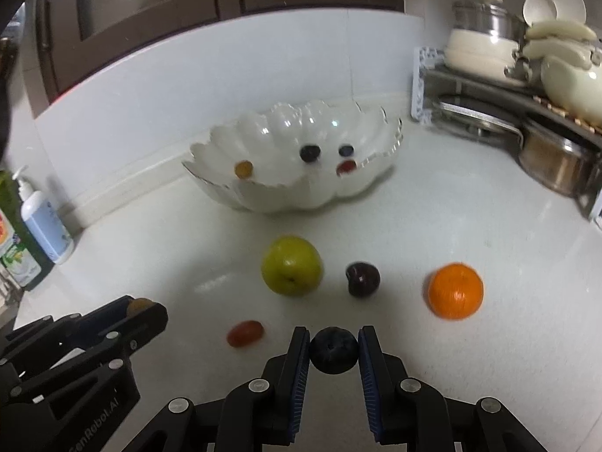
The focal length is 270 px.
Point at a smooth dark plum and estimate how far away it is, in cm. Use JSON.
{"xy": [333, 350], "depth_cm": 10.6}
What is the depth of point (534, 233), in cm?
25.9
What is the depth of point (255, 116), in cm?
39.4
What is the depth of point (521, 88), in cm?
29.5
